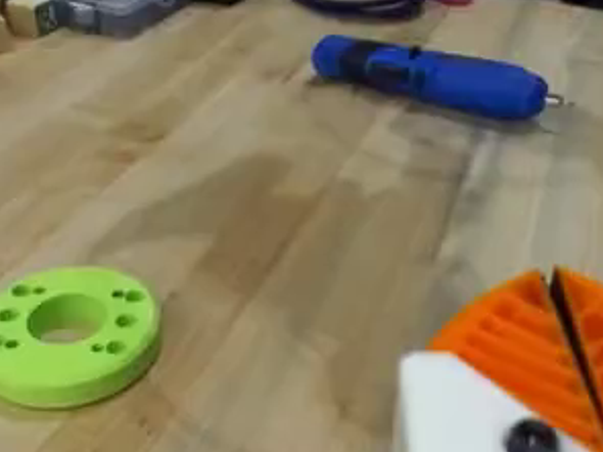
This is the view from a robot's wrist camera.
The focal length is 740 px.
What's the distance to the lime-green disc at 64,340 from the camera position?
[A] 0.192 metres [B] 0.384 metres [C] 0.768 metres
B
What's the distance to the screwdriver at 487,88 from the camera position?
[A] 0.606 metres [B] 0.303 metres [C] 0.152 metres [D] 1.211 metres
A
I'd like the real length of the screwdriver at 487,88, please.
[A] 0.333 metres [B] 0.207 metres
B
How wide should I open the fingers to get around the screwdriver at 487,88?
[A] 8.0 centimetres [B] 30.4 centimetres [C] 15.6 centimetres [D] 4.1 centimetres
D
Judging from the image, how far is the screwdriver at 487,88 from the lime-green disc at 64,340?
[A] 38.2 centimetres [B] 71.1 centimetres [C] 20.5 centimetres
A
